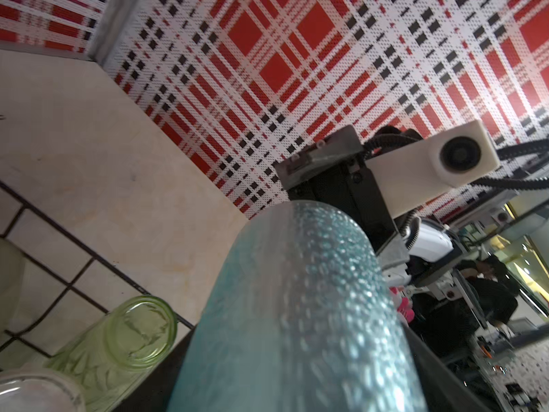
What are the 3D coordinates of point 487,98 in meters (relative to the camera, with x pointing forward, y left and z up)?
(0.535, -0.550, 0.260)

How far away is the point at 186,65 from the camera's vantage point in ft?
2.197

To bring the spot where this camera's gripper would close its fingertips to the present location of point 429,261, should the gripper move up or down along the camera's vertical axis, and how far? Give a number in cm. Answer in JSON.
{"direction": "down", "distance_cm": 5.2}

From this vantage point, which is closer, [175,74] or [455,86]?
[455,86]

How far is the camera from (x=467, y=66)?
1.706ft

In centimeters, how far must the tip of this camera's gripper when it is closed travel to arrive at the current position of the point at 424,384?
4.6

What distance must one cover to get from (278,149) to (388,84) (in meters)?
0.341

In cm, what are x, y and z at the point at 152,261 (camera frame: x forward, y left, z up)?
(44.8, 21.7, -9.4)

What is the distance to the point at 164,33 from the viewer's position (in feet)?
2.137

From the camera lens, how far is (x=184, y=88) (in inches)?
27.39

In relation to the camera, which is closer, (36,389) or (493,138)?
(36,389)

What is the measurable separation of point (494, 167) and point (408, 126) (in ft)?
1.837

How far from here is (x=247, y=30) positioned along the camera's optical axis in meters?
0.601

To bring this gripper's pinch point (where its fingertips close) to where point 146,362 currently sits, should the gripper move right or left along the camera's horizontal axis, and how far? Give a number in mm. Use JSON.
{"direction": "left", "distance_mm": 117}

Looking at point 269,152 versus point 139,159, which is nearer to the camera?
point 139,159

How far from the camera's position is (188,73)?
2.222 ft

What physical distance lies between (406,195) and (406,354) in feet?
0.424

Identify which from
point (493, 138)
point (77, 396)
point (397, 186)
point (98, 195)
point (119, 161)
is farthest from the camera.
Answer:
point (493, 138)

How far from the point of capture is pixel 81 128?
50.9 centimetres

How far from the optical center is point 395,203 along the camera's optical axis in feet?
0.544

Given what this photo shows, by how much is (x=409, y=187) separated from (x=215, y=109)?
652 mm

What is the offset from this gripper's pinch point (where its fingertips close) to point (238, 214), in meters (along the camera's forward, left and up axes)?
(0.629, 0.114, 0.027)

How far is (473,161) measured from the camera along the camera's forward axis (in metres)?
0.133

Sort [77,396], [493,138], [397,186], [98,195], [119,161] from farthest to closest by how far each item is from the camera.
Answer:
[493,138], [119,161], [98,195], [77,396], [397,186]

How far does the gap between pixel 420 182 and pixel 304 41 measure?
22.32 inches

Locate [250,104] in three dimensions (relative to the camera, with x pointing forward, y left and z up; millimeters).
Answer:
(671, 63, 271)

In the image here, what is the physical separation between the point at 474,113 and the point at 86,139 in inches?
35.63
